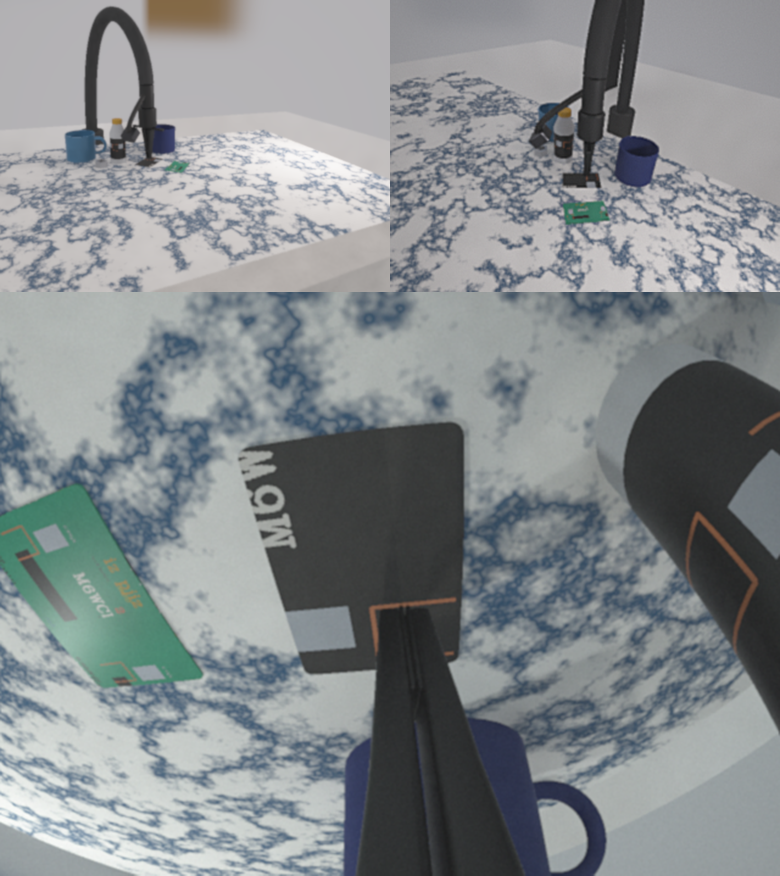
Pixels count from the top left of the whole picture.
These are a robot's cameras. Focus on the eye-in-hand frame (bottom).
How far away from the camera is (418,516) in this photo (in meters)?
0.115

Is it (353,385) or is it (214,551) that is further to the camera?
(214,551)

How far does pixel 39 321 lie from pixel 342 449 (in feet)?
0.271

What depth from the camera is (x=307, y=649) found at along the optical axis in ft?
0.478

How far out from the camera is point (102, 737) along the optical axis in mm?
188

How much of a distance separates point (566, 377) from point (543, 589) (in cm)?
6.6

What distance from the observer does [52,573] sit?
11.7 centimetres

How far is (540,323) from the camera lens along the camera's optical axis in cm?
8.4

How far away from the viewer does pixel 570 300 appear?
80mm

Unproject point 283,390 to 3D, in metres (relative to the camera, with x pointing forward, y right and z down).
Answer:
(0.091, -0.023, -0.043)

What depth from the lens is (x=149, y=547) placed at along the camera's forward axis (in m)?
0.115

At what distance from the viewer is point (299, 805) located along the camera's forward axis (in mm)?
241

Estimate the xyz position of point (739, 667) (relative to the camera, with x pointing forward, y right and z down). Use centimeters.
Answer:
(18.3, 18.3, 4.2)

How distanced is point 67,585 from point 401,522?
110 millimetres

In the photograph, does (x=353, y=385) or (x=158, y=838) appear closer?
(x=353, y=385)

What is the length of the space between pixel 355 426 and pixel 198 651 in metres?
0.096

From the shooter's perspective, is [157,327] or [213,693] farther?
[213,693]
